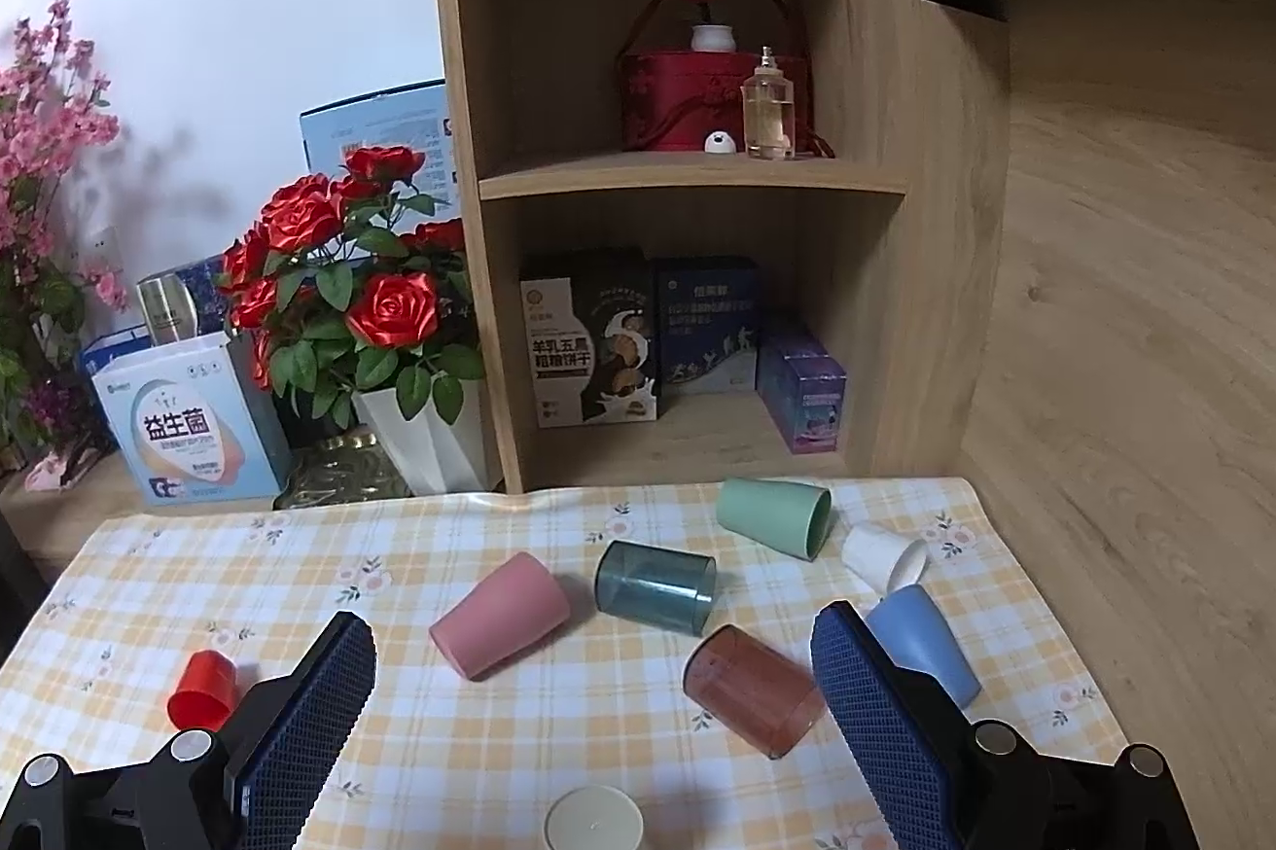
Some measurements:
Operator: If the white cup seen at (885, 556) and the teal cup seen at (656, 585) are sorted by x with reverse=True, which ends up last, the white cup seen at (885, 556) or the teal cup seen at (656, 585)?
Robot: the teal cup
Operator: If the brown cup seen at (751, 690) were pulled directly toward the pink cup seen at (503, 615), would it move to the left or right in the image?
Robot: left
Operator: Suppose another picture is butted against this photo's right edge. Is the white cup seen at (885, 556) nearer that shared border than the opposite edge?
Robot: yes
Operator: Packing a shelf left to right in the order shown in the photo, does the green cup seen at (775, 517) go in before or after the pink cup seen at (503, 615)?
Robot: after
